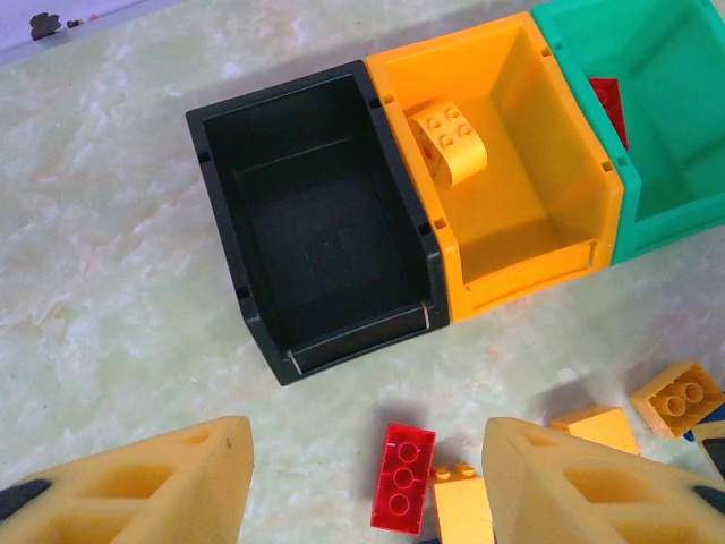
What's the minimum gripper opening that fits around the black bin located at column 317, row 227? approximately 11.7 centimeters
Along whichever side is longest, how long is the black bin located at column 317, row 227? approximately 18.2 centimeters
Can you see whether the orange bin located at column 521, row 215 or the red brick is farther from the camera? the orange bin
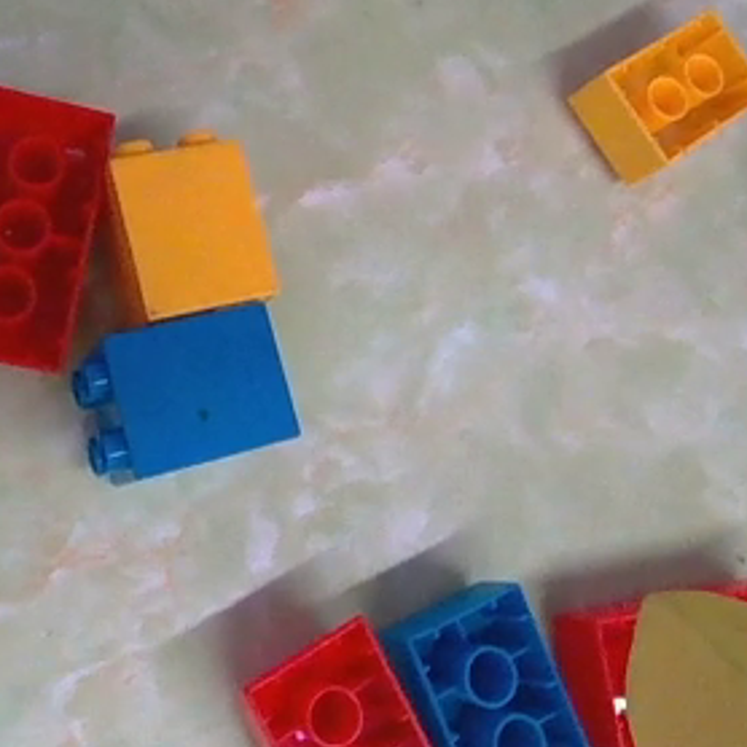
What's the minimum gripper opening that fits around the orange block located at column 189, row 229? approximately 3.5 centimeters
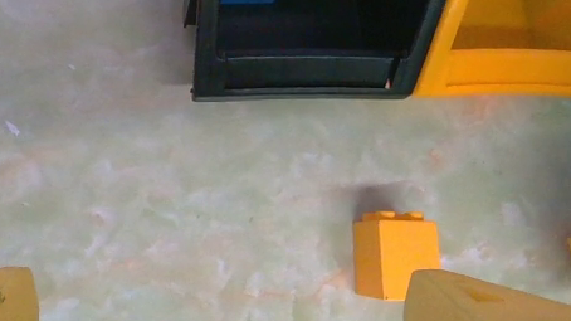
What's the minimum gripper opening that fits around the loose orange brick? approximately 4.3 centimeters
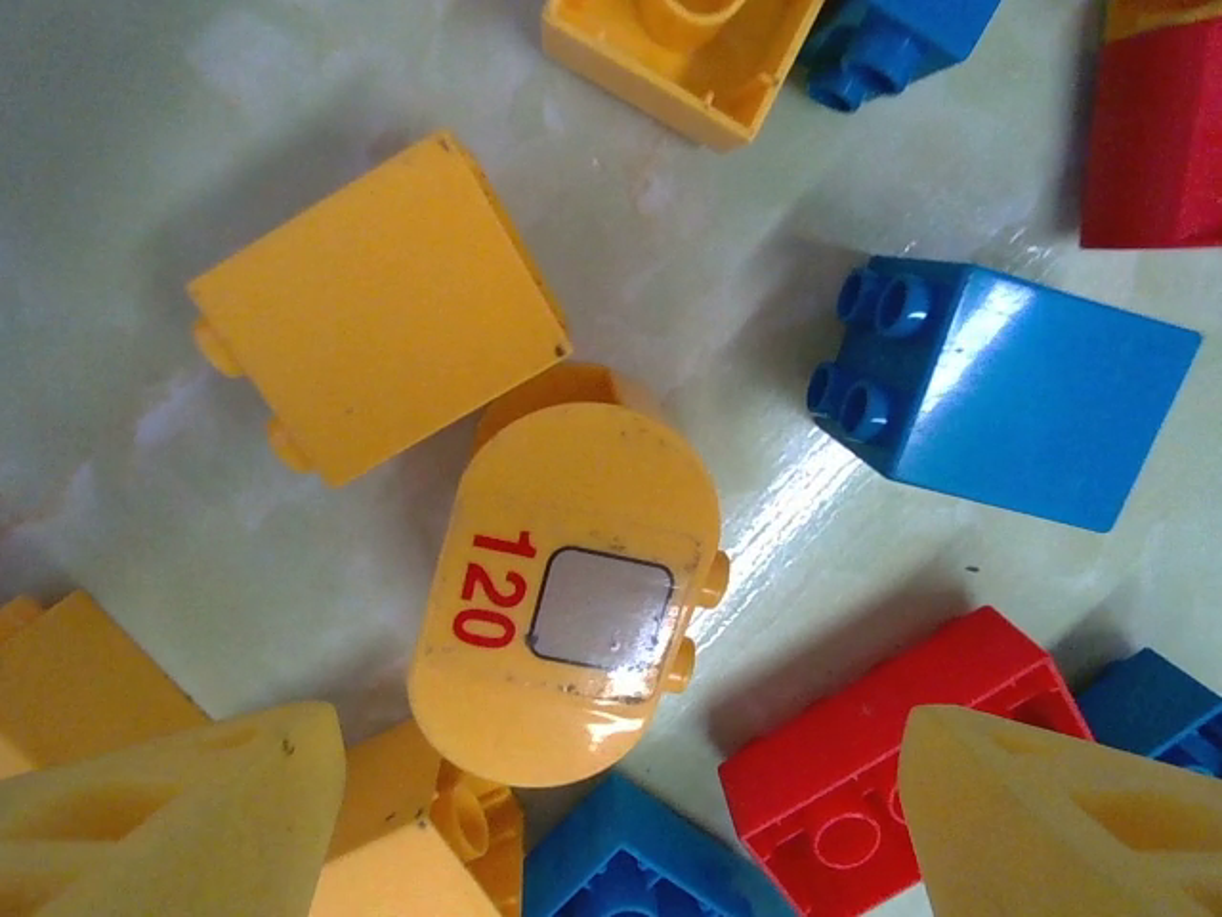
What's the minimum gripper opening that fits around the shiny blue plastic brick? approximately 3.1 centimeters
